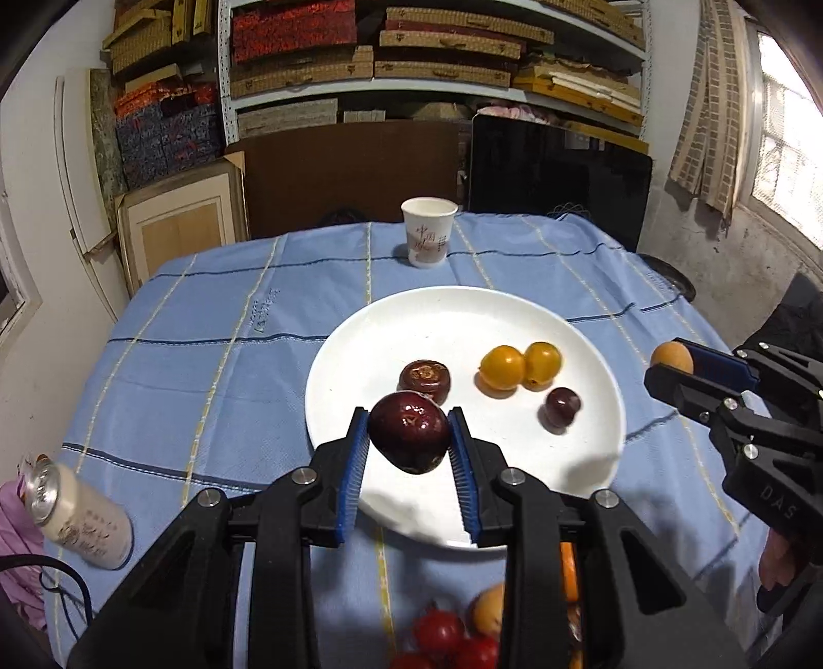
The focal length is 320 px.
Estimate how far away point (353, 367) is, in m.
0.268
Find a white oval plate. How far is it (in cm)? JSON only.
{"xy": [452, 326], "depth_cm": 32.2}
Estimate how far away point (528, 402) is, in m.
0.256
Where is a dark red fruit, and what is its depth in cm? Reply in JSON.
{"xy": [410, 430], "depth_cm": 10.3}
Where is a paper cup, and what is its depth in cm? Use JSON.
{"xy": [430, 217], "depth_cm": 37.2}
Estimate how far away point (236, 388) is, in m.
0.268
